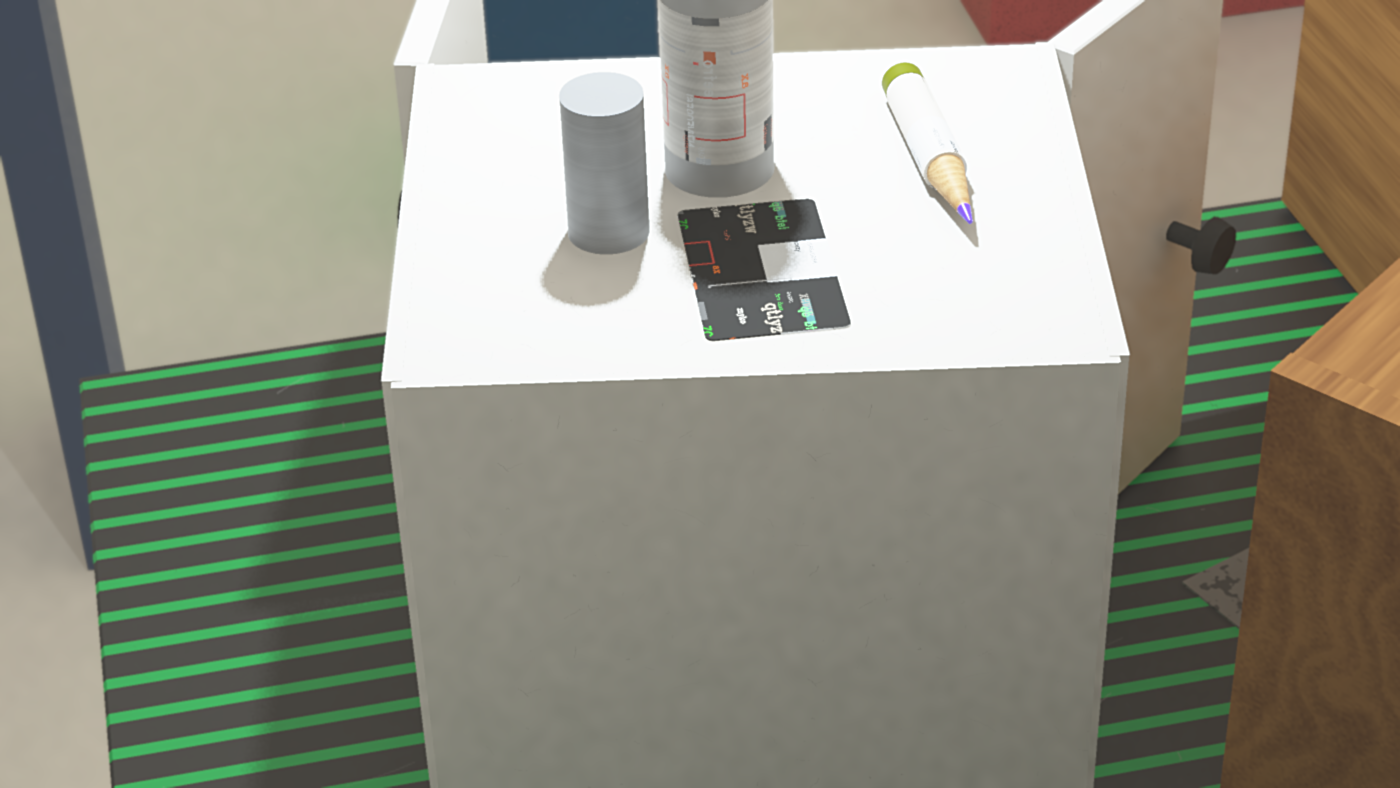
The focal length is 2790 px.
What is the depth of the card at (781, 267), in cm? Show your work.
True size: about 5.4 cm
Opposite edges: (691, 276), (833, 262)
Size in pixels = sqrt((833 - 691)^2 + (276 - 262)^2) = 143 px
Depth = focal length * true size / size in pixels = 2790 * 5.4 / 143 = 105.4 cm
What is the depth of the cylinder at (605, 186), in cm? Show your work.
True size: about 6.9 cm
Opposite edges: (600, 71), (608, 254)
Size in pixels = sqrt((608 - 600)^2 + (254 - 71)^2) = 183 px
Depth = focal length * true size / size in pixels = 2790 * 6.9 / 183 = 105.2 cm
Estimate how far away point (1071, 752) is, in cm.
111.5
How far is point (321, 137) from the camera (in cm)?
328.0
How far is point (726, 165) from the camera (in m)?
1.08
